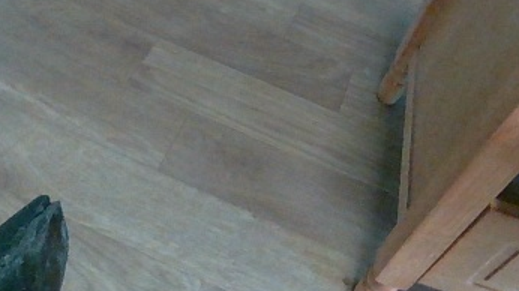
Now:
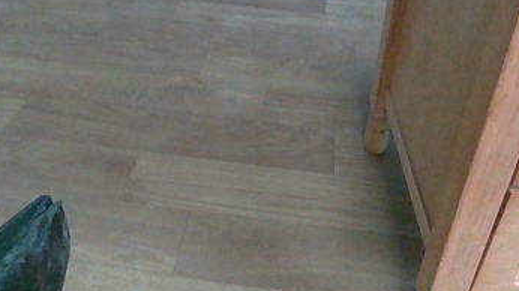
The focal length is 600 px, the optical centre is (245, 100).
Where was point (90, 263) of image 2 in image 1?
[84, 137]
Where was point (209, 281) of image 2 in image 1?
[189, 185]
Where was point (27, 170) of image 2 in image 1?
[46, 27]
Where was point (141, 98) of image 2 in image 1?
out of view
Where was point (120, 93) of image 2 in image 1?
out of view
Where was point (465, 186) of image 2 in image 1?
[449, 191]
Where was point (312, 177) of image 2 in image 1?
[317, 110]
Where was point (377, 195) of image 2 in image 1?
[373, 145]
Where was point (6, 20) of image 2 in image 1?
out of view
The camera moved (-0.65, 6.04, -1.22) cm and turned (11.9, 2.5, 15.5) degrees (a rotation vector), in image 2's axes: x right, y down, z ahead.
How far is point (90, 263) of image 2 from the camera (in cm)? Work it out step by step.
In image 1: (84, 137)
Lens distortion: small
Without the rotation = (84, 137) rotated by (-11.9, -2.5, -15.5) degrees = (82, 314)
Shift in y = 314 - 263 = 51 px
Pixels from centre = 314 - 100 = 214 px
Depth = (focal length · move down - pixels from centre · move ahead) / shift = (600 · 6.04 - 214 · (-1.22)) / 51 = (3624 - (-261.08)) / 51 = 3885.08 / 51 = 76.2 cm
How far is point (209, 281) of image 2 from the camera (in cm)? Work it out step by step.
In image 1: (189, 185)
Lens distortion: small
Without the rotation = (189, 185) rotated by (-11.9, -2.5, -15.5) degrees = (203, 334)
Shift in y = 334 - 281 = 53 px
Pixels from centre = 334 - 100 = 234 px
Depth = (focal length · move down - pixels from centre · move ahead) / shift = (600 · 6.04 - 234 · (-1.22)) / 53 = (3624 - (-285.48)) / 53 = 3909.48 / 53 = 73.8 cm
